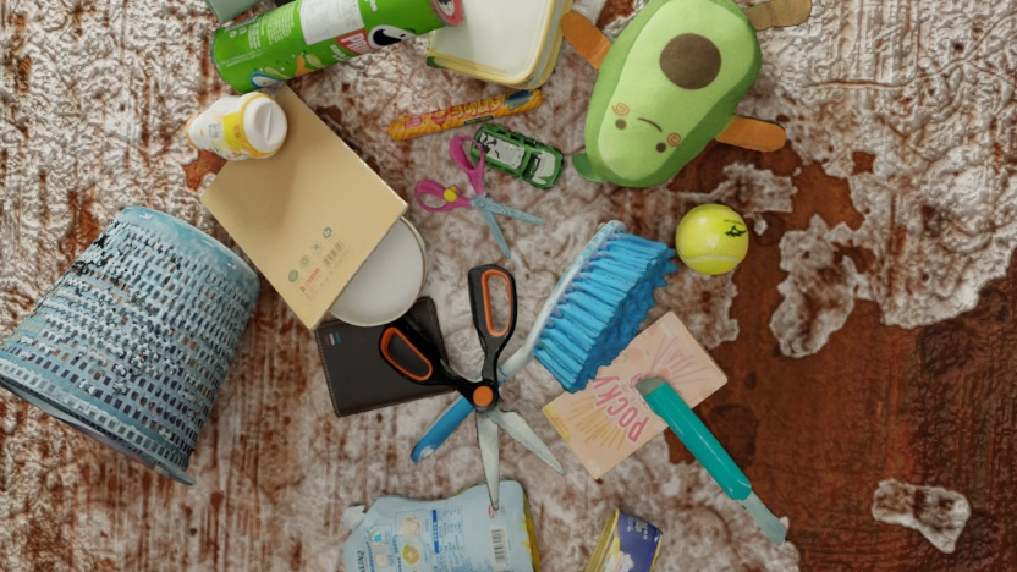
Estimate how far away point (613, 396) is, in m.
1.03
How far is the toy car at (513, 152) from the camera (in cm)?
105.7
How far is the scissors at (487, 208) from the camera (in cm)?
105.7
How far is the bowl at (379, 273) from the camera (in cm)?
106.8
